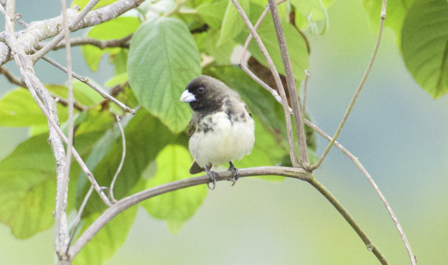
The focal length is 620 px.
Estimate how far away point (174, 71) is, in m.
0.48
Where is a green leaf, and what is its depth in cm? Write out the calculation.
Position in the image: (163, 69)
Edge pixels: (159, 18), (172, 131)
Size in the image = √((172 - 159)² + (131 - 18)²) = 114 px
True size ≈ 8.7 cm
Distance = focal length · true size / size in the image = 620 · 8.7 / 114 = 47.3 cm
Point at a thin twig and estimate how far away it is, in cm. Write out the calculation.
Position in the image: (91, 86)
Edge pixels: (44, 55), (134, 114)
Size in the image = √((134 - 44)² + (114 - 55)²) = 108 px
True size ≈ 6.6 cm
Distance = focal length · true size / size in the image = 620 · 6.6 / 108 = 37.9 cm
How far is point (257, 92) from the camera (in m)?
0.53
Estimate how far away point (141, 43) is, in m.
0.48
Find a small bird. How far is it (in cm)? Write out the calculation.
Position in the image: (217, 126)
Edge pixels: (208, 76), (232, 185)
Size in the image = √((232 - 208)² + (185 - 76)²) = 112 px
True size ≈ 9.4 cm
Distance = focal length · true size / size in the image = 620 · 9.4 / 112 = 52.0 cm
